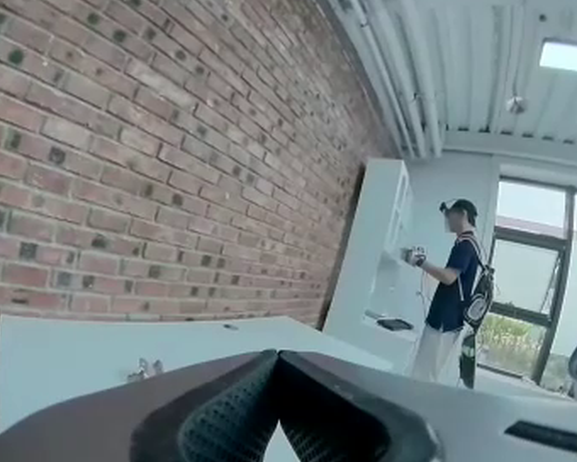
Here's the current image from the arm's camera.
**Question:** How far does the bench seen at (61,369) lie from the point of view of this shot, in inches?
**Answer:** 13.8 in, roughly.

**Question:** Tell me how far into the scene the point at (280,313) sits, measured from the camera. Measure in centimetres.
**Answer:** Around 135.9 cm.

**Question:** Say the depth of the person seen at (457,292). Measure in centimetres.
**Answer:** 155.3 cm from the camera.

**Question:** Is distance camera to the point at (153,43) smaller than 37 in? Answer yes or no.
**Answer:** Yes.

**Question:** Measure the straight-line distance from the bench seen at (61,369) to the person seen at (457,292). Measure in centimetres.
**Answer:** Roughly 198.1 cm.

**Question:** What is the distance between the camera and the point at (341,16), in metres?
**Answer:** That's 1.326 m.

